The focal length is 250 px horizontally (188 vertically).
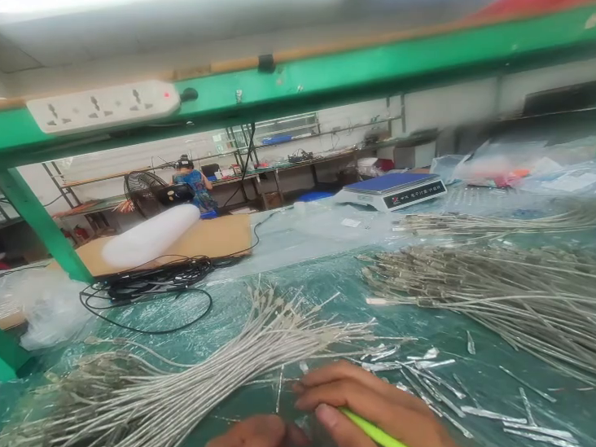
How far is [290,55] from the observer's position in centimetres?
34.4

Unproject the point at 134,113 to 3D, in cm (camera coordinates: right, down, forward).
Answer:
(-20.3, -18.5, 27.5)

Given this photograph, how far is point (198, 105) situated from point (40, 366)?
65.8 cm

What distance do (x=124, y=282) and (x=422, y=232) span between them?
0.855 m

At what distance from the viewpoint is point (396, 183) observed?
1097 mm

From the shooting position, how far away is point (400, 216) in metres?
0.953

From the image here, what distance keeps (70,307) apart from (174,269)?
271 mm

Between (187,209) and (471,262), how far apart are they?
0.995 metres

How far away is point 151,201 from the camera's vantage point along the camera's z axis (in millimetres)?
1226

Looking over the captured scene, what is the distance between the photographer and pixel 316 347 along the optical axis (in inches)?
15.82

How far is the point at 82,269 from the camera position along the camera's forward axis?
0.615 metres

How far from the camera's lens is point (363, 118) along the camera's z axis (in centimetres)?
393.5

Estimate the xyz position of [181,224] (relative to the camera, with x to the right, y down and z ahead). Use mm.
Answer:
(-489, 4, 984)

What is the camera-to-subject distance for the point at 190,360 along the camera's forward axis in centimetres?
38.9

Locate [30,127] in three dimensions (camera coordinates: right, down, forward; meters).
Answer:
(-0.339, -0.164, 0.248)

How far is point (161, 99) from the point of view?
281 mm
